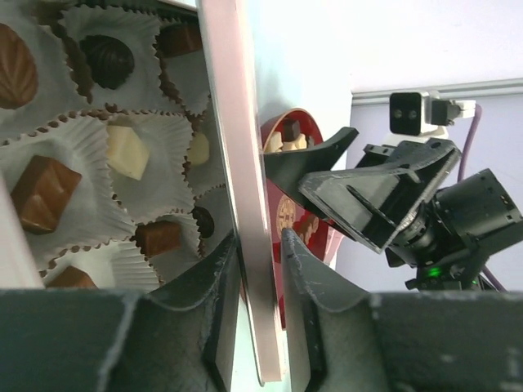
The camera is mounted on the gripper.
how far away is point (168, 246) from the chocolate at (127, 157)
Report lengths in mm. -> 72
Between point (231, 307) and the chocolate at (127, 157), which is at greater depth? -> chocolate at (127, 157)
Depth reading at point (41, 219)? Report lengths in mm. -> 149
Estimate how far point (231, 307) lies from point (204, 353) in the physical scene. Report lengths in mm. -> 45
